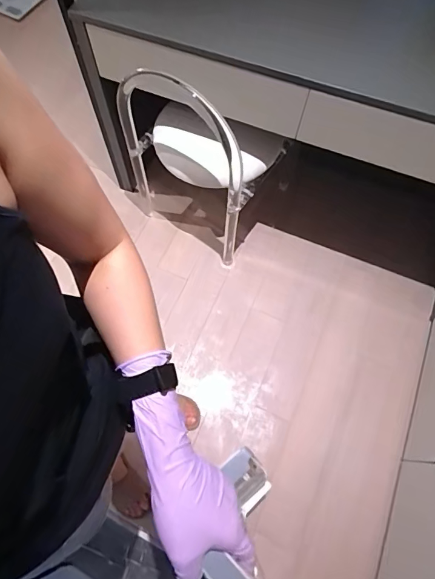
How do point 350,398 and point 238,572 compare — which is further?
point 350,398

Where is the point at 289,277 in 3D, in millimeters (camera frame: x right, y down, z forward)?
(267, -49, 1504)

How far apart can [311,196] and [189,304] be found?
675 millimetres

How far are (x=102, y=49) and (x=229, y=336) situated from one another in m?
0.97

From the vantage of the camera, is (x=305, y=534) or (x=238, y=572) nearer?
(x=238, y=572)

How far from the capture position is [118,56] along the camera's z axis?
0.93 m

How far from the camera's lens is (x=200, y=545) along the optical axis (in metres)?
0.34

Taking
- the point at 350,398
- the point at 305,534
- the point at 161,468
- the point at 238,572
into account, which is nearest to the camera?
the point at 161,468

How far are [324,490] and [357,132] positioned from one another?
1038 millimetres

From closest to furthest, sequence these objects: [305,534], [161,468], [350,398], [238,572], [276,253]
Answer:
[161,468]
[238,572]
[305,534]
[350,398]
[276,253]

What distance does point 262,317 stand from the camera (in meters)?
1.45

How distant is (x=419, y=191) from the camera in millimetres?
1483

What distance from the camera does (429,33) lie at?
0.95m

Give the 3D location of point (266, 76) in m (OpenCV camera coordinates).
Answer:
(0.108, -0.471, 0.847)

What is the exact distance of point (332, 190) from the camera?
1593 mm

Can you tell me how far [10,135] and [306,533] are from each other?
135.4 cm

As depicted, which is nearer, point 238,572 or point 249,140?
point 238,572

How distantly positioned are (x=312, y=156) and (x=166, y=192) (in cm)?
58.5

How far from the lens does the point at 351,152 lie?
93.9 cm

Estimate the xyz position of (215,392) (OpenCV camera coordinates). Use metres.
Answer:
(-0.011, 0.338, 1.350)

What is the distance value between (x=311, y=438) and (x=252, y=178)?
0.84 m

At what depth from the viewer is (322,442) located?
133.4 centimetres

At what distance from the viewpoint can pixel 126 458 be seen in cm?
124.6
